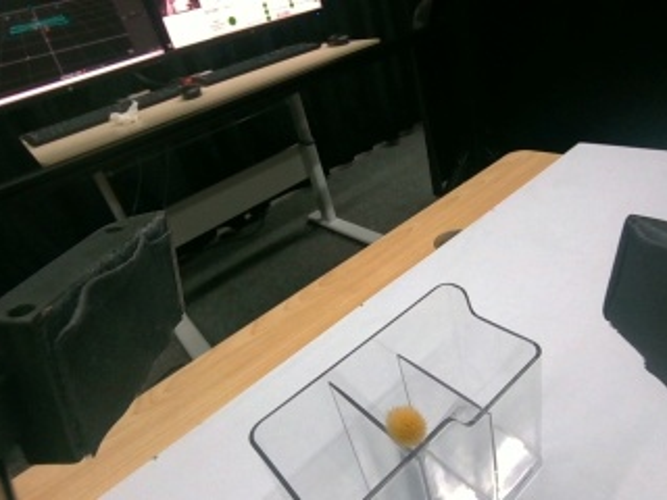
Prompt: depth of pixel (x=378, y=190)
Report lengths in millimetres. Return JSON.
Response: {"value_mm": 2208}

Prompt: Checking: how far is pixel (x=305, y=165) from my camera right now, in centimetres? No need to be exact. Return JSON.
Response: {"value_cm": 189}

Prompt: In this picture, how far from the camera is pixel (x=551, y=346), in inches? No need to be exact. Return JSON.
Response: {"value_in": 12}

